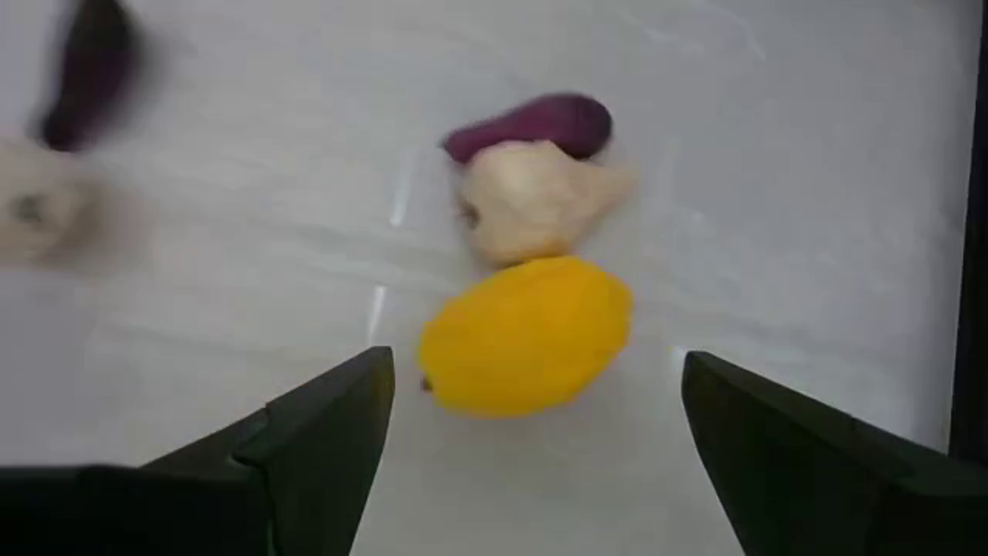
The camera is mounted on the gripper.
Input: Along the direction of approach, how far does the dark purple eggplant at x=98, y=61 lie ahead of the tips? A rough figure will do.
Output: 97mm
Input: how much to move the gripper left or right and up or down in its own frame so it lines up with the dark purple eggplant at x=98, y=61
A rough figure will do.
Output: left: 153mm, up: 67mm
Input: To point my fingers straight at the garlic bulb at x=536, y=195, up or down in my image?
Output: up
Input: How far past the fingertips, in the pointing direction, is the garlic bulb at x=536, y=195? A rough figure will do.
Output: 66mm
